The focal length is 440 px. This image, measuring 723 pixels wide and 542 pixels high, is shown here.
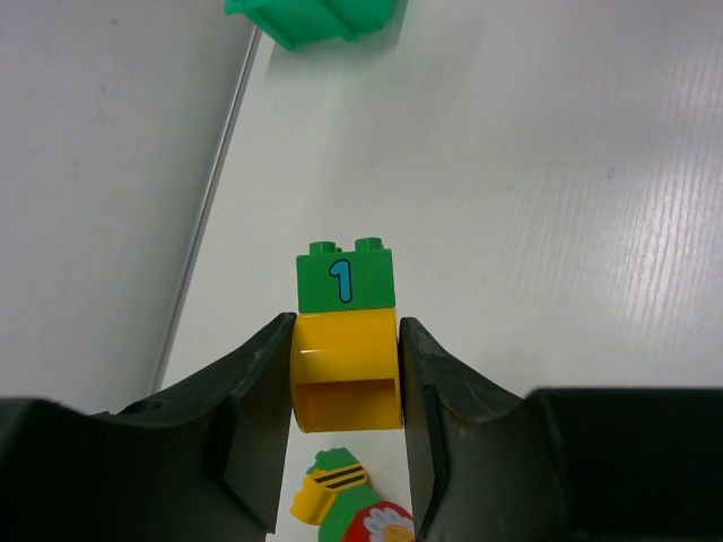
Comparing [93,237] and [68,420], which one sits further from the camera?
[93,237]

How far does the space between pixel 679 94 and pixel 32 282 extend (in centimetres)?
59.6

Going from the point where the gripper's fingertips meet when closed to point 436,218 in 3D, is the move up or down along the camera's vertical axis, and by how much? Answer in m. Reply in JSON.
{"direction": "up", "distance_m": 0.064}

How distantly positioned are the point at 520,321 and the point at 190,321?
0.385 metres

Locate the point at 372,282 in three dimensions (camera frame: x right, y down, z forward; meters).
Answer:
(0.002, 0.002, 0.143)

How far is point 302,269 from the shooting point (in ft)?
0.477

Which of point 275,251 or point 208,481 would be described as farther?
point 275,251

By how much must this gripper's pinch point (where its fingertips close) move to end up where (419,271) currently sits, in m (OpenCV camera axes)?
(0.051, -0.021, 0.213)

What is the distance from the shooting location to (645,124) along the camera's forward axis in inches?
11.23

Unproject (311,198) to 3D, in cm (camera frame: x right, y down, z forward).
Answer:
(-5.4, -8.0, 44.9)

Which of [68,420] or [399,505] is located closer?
[68,420]

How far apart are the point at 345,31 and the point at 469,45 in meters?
0.135

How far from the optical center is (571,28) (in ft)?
1.070

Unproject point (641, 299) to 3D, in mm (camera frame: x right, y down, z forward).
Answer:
(170, 14, 269)

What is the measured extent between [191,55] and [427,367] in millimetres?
598

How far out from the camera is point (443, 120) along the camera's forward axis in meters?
0.375

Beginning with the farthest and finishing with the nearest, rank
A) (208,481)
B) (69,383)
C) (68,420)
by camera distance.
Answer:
1. (69,383)
2. (208,481)
3. (68,420)

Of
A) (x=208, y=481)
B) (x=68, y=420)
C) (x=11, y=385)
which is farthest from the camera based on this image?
(x=11, y=385)

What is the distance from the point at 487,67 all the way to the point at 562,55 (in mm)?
58

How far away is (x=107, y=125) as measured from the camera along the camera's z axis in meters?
0.495

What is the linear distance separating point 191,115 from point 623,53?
487mm

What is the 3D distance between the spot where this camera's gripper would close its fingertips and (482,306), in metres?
0.201

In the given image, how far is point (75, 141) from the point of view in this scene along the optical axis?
18.63 inches

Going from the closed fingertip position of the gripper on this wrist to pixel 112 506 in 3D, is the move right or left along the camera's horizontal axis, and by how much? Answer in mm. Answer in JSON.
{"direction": "left", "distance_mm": 22}

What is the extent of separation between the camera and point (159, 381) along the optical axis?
54.8 centimetres

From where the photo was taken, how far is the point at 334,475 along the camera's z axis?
1.077 ft

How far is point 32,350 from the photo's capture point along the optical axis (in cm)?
47.2
